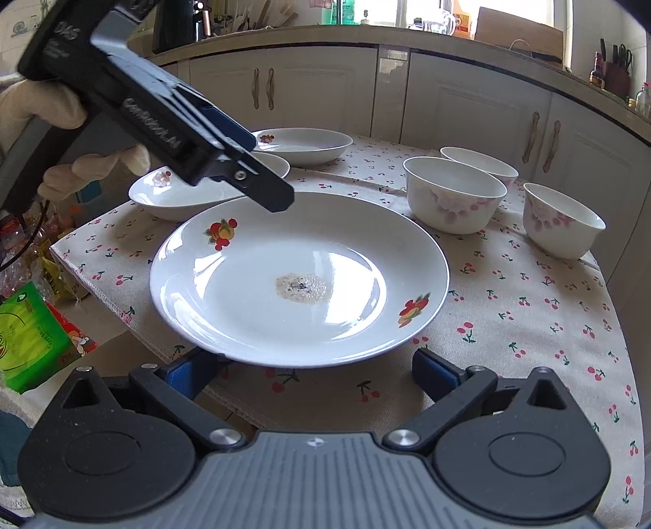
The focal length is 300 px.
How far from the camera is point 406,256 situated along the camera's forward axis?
7.95 inches

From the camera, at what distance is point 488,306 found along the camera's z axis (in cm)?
19.1

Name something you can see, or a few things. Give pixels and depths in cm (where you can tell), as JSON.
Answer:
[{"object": "small deep plate", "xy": [305, 145]}, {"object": "large white plate", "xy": [301, 277], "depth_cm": 20.3}]

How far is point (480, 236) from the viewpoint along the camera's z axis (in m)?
0.276

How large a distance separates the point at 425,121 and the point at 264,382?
783mm

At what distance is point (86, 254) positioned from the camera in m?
0.229

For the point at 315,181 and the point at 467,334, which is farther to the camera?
the point at 315,181

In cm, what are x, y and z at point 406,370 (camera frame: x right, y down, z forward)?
(4.7, 4.8, 14.8)

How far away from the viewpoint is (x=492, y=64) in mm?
479

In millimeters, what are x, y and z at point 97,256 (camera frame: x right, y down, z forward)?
(-202, -21, 226)

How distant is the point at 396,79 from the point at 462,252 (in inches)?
25.63

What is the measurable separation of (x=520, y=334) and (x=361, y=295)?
11.4 cm

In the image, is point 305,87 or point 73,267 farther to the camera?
point 305,87

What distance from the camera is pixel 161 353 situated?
0.152m

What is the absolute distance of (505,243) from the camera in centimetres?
26.7

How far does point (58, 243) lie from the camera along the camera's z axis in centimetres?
25.0

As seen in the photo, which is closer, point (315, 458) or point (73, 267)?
point (315, 458)

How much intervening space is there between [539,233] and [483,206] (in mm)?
87
